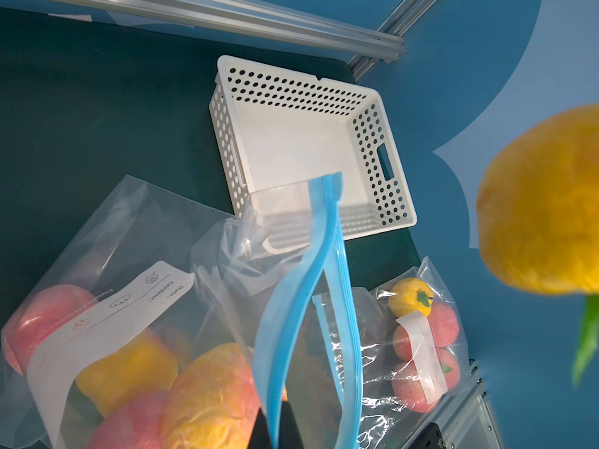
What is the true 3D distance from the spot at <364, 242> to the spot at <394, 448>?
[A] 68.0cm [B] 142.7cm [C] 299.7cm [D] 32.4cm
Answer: [D] 32.4cm
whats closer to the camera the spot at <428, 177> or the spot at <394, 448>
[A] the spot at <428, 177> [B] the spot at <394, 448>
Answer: [B] the spot at <394, 448>
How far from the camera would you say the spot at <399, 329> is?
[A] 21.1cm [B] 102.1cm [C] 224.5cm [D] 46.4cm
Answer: [D] 46.4cm
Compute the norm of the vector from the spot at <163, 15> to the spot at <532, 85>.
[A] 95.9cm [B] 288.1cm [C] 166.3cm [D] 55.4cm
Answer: [D] 55.4cm
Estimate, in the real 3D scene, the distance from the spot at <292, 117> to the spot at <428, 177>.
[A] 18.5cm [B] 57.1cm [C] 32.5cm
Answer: [C] 32.5cm
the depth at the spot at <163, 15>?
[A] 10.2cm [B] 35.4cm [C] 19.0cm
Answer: [B] 35.4cm
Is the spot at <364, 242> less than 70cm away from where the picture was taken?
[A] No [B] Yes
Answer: [B] Yes
